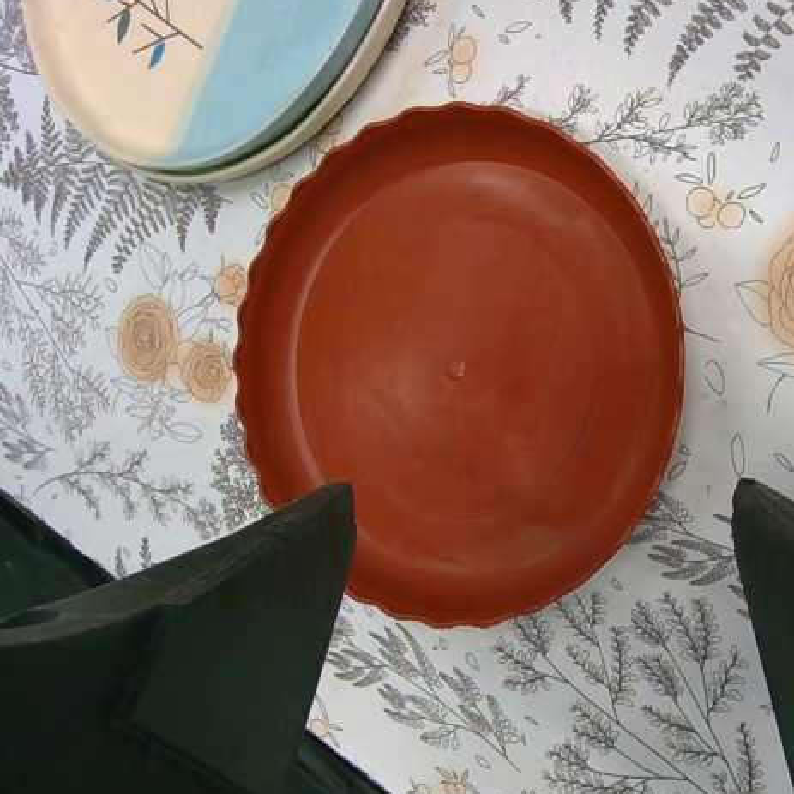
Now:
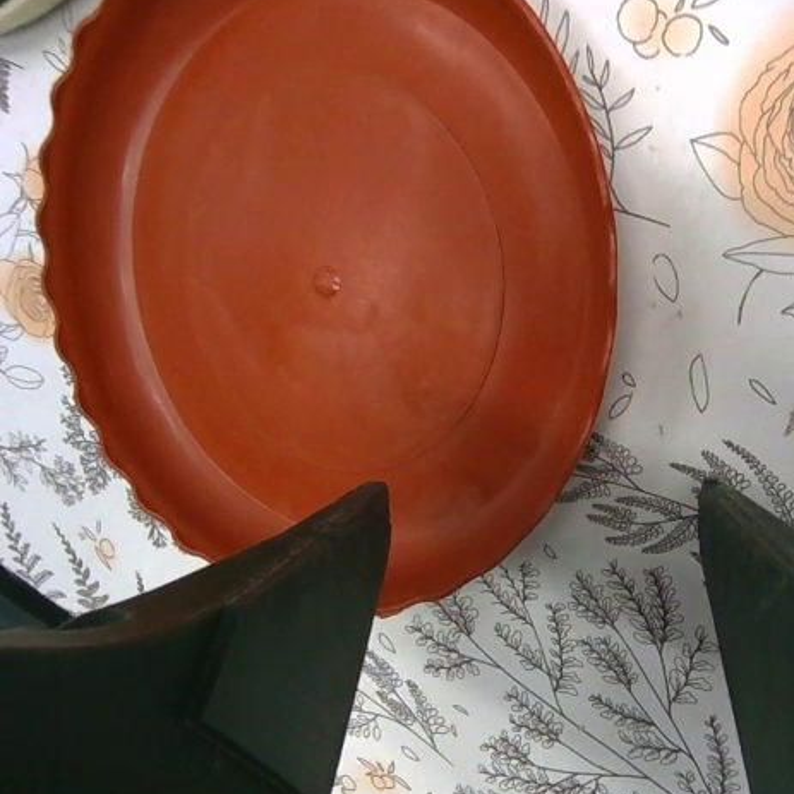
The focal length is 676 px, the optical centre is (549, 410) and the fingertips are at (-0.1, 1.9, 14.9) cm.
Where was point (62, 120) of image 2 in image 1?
[271, 244]
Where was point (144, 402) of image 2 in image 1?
[293, 454]
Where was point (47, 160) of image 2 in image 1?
[254, 271]
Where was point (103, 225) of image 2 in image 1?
[282, 319]
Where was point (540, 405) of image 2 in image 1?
[616, 467]
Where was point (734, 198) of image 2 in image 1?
[765, 324]
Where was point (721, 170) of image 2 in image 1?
[756, 305]
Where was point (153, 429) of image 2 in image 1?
[297, 476]
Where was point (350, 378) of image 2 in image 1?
[463, 443]
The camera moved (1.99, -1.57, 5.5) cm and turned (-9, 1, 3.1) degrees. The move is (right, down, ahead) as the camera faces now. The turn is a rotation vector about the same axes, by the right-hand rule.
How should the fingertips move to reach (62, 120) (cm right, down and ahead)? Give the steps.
Same point in image 1: (271, 244)
Lens distortion: small
Without the rotation = (271, 244) rotated by (9, -1, -3.1) degrees = (230, 141)
Parallax in x = 230 - 62 = 168 px
Pixels from centre = 230 - 549 = -319 px
Depth = (focal length · move right - pixels from centre · move ahead) / parallax = (676 · 1.99 - (-319) · 5.5) / 168 = (1345.24 - (-1754.5)) / 168 = 3099.74 / 168 = 18.5 cm
Right of the camera ≈ -13.5 cm
Down from the camera ≈ -8.0 cm
Offset = (right, down, depth) - fingertips = (-13.5, -8.0, 18.5) - (-0.1, 1.9, 14.9) = (-13.4, -9.9, 3.6) cm
Between the fingers? no
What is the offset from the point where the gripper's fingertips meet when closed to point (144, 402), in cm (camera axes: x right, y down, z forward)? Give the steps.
Same point in image 1: (293, 454)
Lens distortion: small
Without the rotation = (293, 454) rotated by (9, -1, -3.1) degrees = (279, 362)
Parallax in x = 279 - 144 = 135 px
Pixels from centre = 279 - 549 = -270 px
Depth = (focal length · move right - pixels from centre · move ahead) / parallax = (676 · 1.99 - (-270) · 5.5) / 135 = (1345.24 - (-1485)) / 135 = 2830.24 / 135 = 21.0 cm
Right of the camera = (x - centre x) · depth / focal length = (144 - 549) · 21.0 / 676 = -12.6 cm
Down from the camera = (y - centre y) · depth / focal length = (402 - 410) · 21.0 / 676 = -0.2 cm
Offset = (right, down, depth) - fingertips = (-12.6, -0.2, 21.0) - (-0.1, 1.9, 14.9) = (-12.5, -2.1, 6.1) cm
Between the fingers? no
